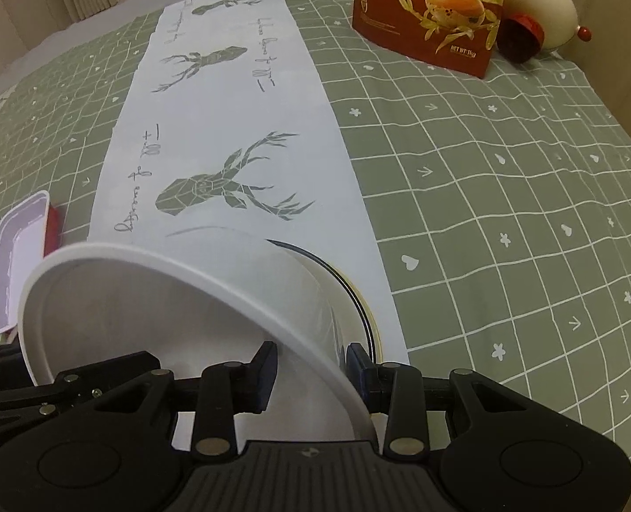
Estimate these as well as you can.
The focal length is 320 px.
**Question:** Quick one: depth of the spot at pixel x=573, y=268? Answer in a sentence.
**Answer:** Looking through the camera, the spot at pixel x=573, y=268 is about 10.3 inches away.

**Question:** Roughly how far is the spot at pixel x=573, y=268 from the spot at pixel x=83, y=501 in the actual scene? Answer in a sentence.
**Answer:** As the crow flies, the spot at pixel x=573, y=268 to the spot at pixel x=83, y=501 is 15.0 inches.

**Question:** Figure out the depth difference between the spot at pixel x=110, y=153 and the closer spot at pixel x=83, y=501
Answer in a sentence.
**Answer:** The difference in camera distance, the spot at pixel x=110, y=153 minus the spot at pixel x=83, y=501, is 13.3 inches.

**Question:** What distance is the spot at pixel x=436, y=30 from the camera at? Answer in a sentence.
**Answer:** The estimated depth of the spot at pixel x=436, y=30 from the camera is 15.0 inches.

